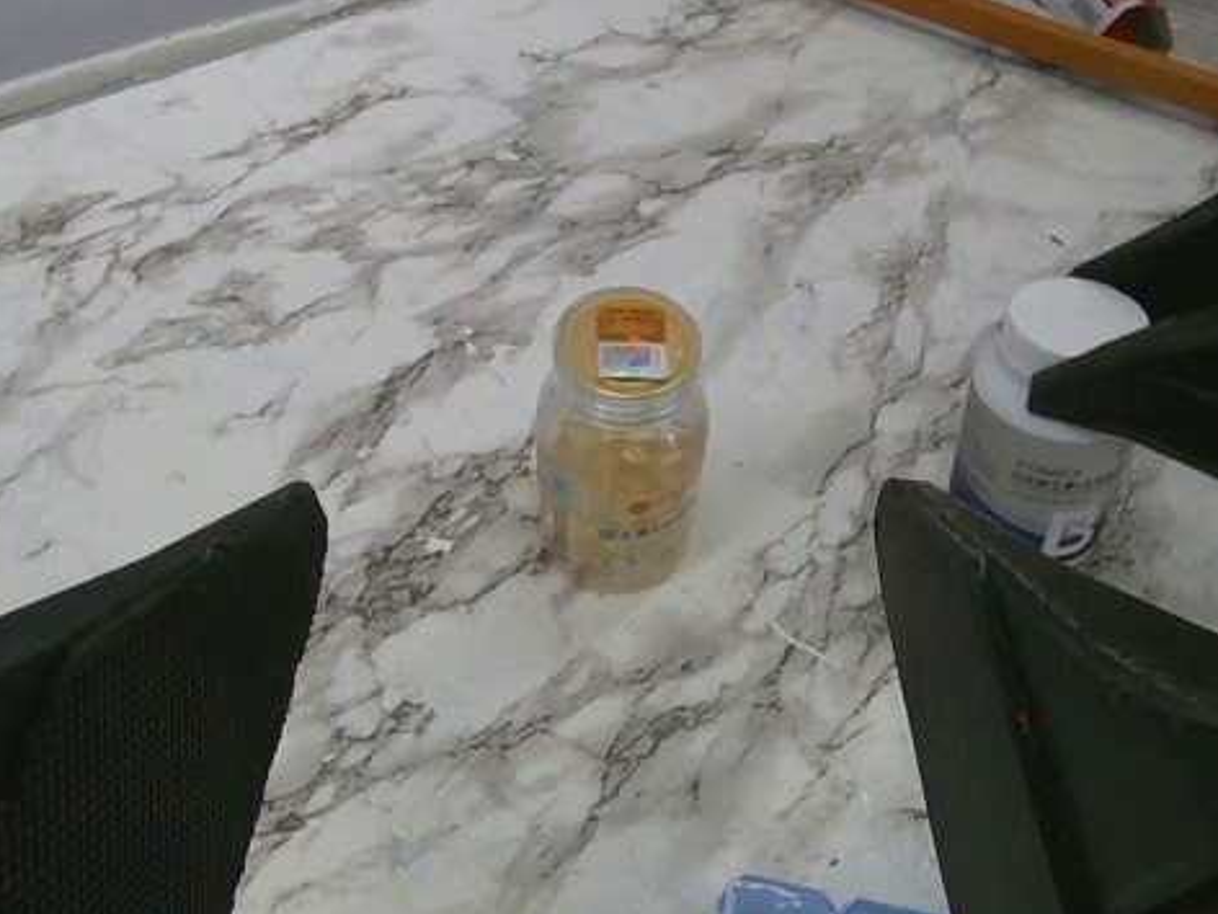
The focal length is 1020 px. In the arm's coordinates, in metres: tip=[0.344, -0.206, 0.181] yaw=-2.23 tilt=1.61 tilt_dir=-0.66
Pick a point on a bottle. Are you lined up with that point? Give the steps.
Bottle: at (620, 406)
Going straight down, the gripper lands at: (587, 864)
Error right in the image ~ 0.004 m
Error up in the image ~ 0.083 m
Image right, in the arm's axes = (cos(yaw), sin(yaw)) = (cos(-2.23), sin(-2.23)) = (-0.612, -0.790)
Image up, in the arm's axes = (-sin(yaw), cos(yaw)) = (0.790, -0.612)
Move = error right * image right + error up * image up = 0.004 * (-0.612, -0.790) + 0.083 * (0.790, -0.612) = (0.063, -0.054) m
Target = tip + move = (0.344, -0.206) + (0.063, -0.054) = (0.407, -0.260) m
Length of the move = sqrt(0.063**2 + (-0.054)**2) = 0.083 m
Lined up (within 0.02 m)? 0.083 >= 0.02, so no
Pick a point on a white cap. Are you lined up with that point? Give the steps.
White cap: at (1061, 316)
Going straight down, the gripper lands at: (587, 864)
Error right in the image ~ 0.128 m
Error up in the image ~ 0.118 m
Image right, in the arm's axes = (cos(yaw), sin(yaw)) = (cos(-2.23), sin(-2.23)) = (-0.612, -0.790)
Image up, in the arm's axes = (-sin(yaw), cos(yaw)) = (0.790, -0.612)
Move = error right * image right + error up * image up = 0.128 * (-0.612, -0.790) + 0.118 * (0.790, -0.612) = (0.015, -0.173) m
Target = tip + move = (0.344, -0.206) + (0.015, -0.173) = (0.359, -0.379) m
Length of the move = sqrt(0.015**2 + (-0.173)**2) = 0.174 m
Lined up (within 0.02 m)? 0.174 >= 0.02, so no
